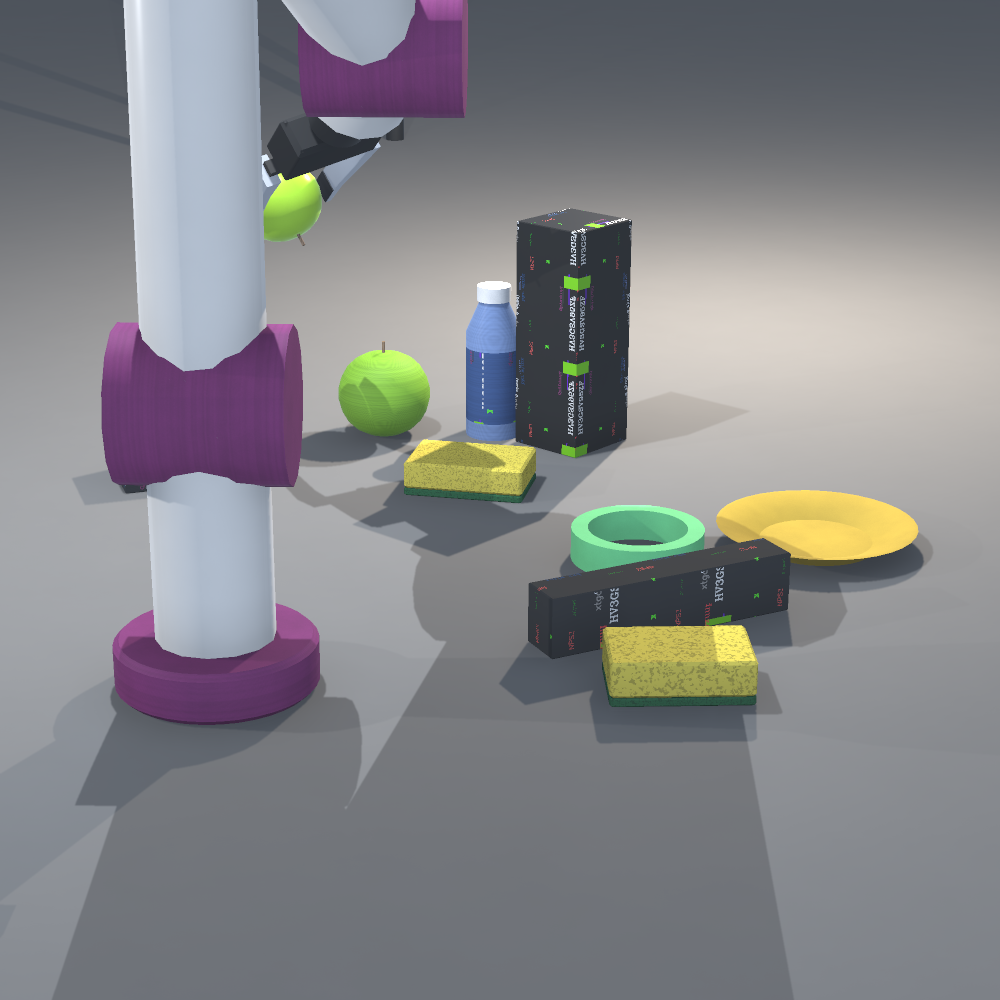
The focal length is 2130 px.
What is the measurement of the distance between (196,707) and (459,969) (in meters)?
0.33

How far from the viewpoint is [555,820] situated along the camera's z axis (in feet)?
4.04

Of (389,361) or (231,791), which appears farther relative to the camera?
(389,361)

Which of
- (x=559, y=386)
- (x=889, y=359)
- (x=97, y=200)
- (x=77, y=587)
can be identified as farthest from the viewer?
(x=97, y=200)

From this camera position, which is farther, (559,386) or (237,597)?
(559,386)

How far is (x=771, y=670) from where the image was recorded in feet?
4.69

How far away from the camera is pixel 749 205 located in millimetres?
2834

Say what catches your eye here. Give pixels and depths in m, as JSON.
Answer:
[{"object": "sponge", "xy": [470, 471], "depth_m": 1.735}, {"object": "box", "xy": [572, 331], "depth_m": 1.809}]

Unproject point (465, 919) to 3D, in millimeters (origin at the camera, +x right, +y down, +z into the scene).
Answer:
(-18, 222, 1128)

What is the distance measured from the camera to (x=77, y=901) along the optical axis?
1144mm

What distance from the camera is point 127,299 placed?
235.4 cm

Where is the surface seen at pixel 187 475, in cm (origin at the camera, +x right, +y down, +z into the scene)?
(-19.3, -1.5, 131.8)

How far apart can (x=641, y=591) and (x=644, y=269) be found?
1087mm

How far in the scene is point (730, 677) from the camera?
136.9cm

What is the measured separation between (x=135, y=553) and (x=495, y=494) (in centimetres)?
29.9

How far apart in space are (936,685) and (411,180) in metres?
1.73

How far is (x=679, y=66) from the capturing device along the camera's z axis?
4.01 meters

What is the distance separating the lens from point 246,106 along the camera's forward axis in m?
1.27
